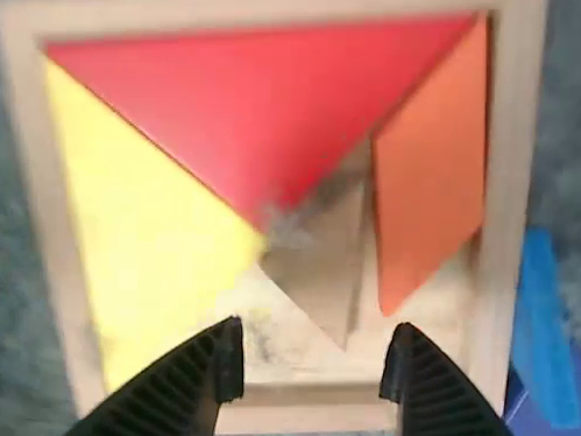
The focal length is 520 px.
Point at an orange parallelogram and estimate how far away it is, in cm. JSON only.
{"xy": [430, 171], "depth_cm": 12.8}
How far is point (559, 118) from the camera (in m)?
0.129
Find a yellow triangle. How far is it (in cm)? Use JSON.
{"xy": [143, 229], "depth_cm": 14.0}
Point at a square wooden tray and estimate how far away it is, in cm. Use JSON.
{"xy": [523, 147], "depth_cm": 12.5}
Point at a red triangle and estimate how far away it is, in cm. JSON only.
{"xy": [260, 99], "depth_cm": 12.5}
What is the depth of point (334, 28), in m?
0.119
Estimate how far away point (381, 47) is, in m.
0.120
